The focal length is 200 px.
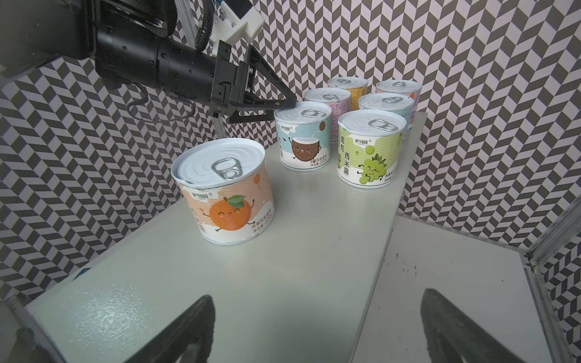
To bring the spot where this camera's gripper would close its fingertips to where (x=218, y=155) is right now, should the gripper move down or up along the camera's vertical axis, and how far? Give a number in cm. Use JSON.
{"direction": "up", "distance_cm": 7.9}

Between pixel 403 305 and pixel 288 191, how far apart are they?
0.383m

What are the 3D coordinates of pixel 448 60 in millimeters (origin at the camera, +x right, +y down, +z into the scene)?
(313, -263, 441)

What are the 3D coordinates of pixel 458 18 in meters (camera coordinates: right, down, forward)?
(0.304, -0.318, 0.402)

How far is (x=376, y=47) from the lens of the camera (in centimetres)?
48.6

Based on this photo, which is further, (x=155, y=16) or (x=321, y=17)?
(x=321, y=17)

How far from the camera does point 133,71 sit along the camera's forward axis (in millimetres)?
223

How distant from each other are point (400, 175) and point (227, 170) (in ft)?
0.659

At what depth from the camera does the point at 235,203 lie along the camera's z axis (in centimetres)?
16.2

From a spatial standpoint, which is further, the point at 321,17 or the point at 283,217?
the point at 321,17

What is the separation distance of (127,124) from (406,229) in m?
0.882

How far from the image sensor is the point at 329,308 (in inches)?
5.39

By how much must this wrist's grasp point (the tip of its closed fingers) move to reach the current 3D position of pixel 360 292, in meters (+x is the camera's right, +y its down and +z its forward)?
(0.041, 0.019, 0.050)

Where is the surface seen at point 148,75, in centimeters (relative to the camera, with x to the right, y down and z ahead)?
(-17.6, -11.9, 22.7)

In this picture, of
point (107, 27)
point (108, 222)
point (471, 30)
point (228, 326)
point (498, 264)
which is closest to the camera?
point (228, 326)

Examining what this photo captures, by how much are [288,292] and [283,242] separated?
1.70 inches

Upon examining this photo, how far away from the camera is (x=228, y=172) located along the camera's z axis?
164 mm

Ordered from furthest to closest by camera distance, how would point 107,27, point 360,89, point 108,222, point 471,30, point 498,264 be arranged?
point 108,222 > point 498,264 > point 471,30 > point 360,89 > point 107,27

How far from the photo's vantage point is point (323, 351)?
0.389ft

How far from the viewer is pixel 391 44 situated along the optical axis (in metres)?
0.471

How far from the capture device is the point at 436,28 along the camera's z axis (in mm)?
424

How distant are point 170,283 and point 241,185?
0.088 metres

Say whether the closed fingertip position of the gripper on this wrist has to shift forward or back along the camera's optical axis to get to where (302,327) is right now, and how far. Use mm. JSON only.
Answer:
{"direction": "forward", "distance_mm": 34}

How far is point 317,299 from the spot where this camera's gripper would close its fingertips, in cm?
5.3

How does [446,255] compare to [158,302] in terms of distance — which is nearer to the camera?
[158,302]

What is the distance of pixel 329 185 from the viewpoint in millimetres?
239

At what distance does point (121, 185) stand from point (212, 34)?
0.619m
